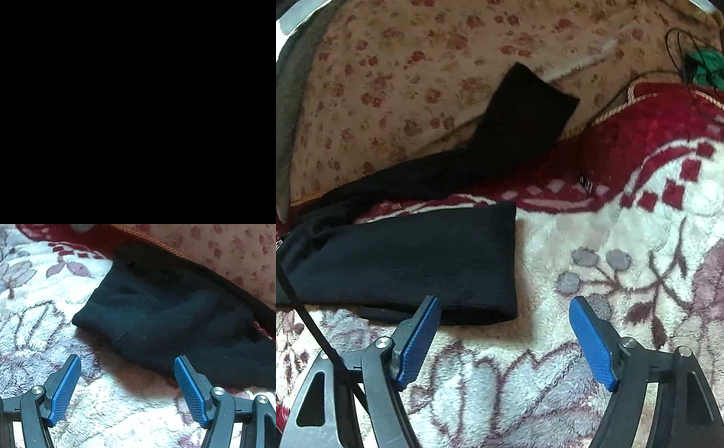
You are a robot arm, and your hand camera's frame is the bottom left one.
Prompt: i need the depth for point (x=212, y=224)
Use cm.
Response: 27.9cm.

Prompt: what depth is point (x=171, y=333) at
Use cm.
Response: 15.9cm.

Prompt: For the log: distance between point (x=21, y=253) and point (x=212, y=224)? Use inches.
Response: 16.0in.

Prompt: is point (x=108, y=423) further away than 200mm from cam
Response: No.

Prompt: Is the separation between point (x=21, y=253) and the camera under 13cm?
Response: No.

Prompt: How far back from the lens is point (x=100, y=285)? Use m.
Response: 0.196m.

